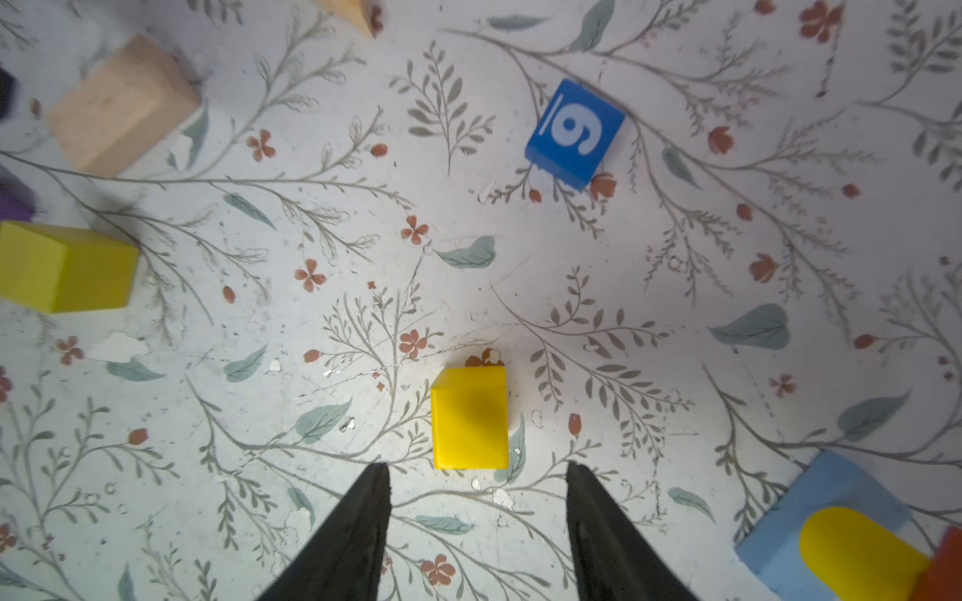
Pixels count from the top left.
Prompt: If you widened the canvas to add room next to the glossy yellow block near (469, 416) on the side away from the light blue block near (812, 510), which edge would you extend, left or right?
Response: left

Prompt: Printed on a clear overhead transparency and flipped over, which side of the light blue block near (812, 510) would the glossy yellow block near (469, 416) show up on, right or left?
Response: right

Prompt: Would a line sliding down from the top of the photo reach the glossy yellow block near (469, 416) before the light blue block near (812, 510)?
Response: yes

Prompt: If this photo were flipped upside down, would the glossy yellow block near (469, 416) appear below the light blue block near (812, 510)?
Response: yes

